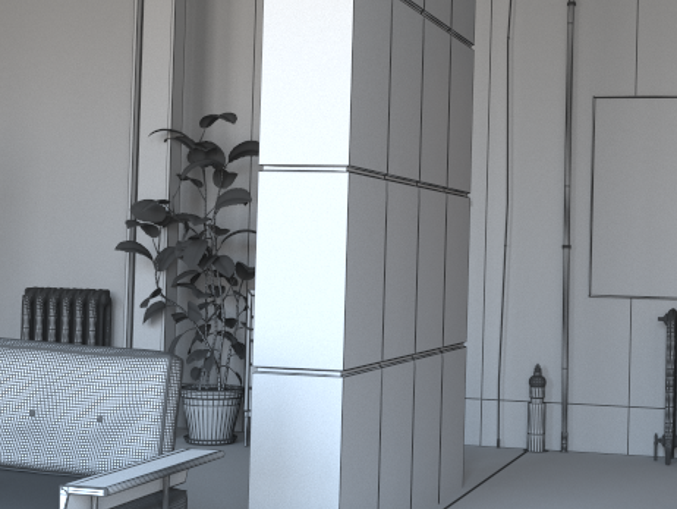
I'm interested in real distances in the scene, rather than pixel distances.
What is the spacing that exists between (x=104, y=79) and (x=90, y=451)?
223 inches

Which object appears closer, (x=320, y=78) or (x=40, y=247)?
(x=320, y=78)

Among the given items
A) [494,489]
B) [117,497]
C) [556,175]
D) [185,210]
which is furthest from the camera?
[185,210]

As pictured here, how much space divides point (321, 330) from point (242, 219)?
164 inches

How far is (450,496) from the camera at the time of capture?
6877 mm

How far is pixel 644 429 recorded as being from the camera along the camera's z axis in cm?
836

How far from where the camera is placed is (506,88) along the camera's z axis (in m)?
8.69

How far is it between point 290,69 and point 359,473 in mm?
1688

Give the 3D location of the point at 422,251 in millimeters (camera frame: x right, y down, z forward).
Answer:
(408, -14, 6268)

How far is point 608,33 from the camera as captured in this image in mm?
8462

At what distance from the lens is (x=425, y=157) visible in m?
6.28

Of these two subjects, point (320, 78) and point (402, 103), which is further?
point (402, 103)

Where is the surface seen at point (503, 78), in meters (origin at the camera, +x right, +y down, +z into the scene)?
(1.11, -1.19, 8.70)

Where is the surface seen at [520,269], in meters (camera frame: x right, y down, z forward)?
(1.22, 0.10, 8.65)

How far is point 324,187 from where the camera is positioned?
5.26m

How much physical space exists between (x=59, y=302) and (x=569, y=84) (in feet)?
12.9

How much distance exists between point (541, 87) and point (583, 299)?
1.45 meters

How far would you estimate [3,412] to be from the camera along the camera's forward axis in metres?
4.61

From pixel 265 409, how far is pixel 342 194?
93 centimetres

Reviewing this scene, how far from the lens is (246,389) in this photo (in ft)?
28.1

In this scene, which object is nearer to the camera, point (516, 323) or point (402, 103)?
point (402, 103)

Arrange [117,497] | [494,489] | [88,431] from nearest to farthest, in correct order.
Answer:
[117,497] < [88,431] < [494,489]

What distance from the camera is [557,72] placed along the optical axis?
857 cm
